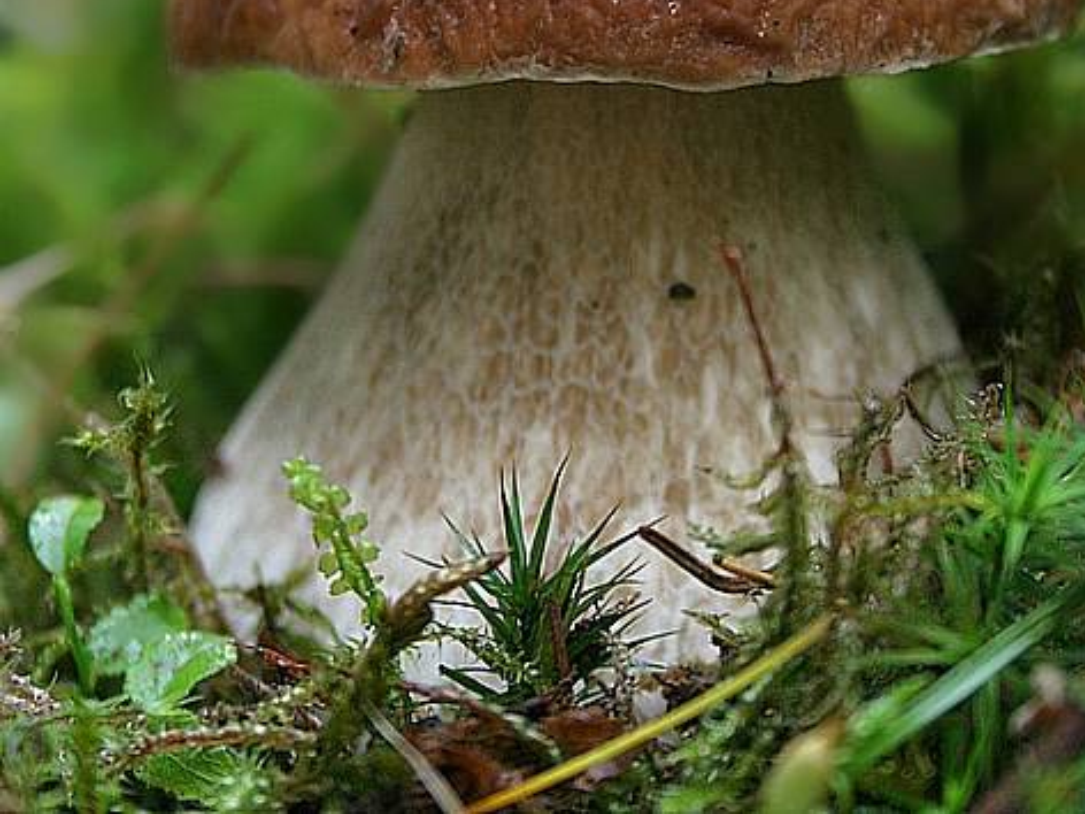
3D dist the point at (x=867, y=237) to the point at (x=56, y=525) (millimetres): 111
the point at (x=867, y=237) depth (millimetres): 294
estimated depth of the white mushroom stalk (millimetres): 276
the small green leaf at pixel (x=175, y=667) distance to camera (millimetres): 240
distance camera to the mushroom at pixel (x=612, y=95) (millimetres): 281
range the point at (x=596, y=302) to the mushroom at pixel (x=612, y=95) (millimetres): 27
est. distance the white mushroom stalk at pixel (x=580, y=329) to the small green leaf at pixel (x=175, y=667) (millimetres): 66
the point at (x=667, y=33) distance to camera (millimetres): 239
